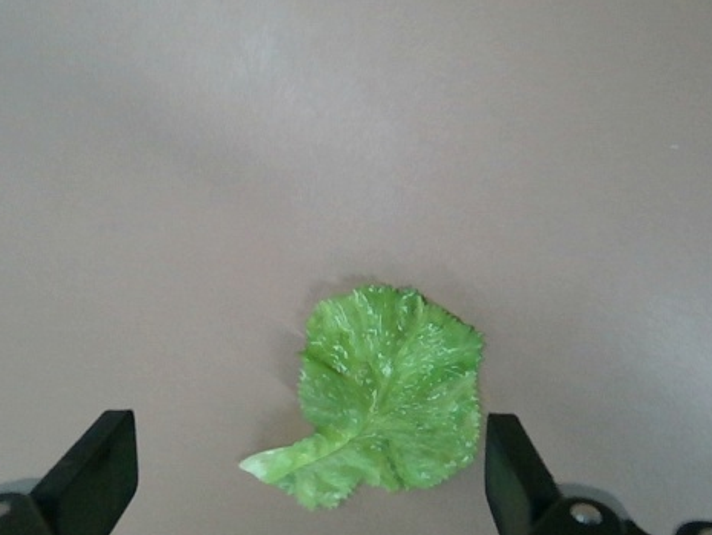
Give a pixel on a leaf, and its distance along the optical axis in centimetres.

(383, 393), 36 cm

